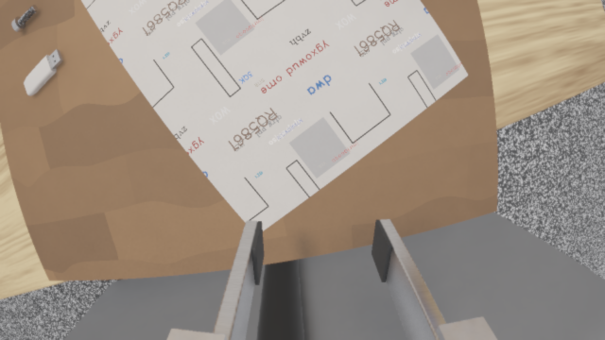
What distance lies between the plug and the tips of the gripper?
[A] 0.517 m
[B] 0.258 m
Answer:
B
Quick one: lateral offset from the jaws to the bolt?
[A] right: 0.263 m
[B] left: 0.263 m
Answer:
B
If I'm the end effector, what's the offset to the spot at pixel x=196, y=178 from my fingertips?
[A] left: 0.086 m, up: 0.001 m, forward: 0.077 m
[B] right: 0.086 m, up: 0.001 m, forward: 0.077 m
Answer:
A
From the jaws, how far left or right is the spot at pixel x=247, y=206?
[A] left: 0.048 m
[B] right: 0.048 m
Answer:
A
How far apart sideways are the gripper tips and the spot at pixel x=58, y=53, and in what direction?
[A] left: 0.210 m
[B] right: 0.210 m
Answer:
A
